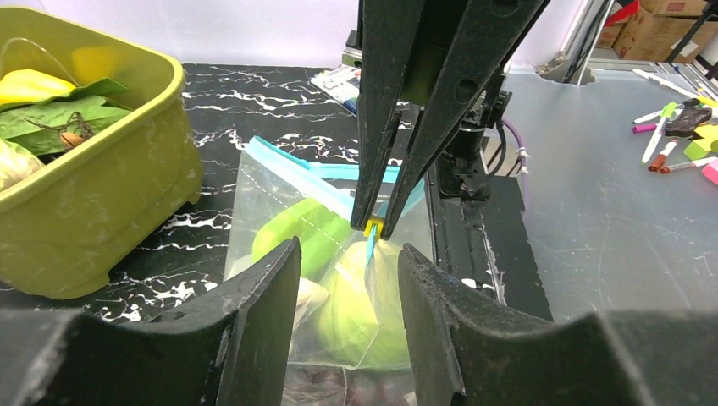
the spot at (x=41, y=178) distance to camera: 28.3 cm
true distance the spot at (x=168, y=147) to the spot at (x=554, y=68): 71.0 cm
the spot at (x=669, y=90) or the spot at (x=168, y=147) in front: The spot at (x=168, y=147)
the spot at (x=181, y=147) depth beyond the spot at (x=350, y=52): 22.0 cm
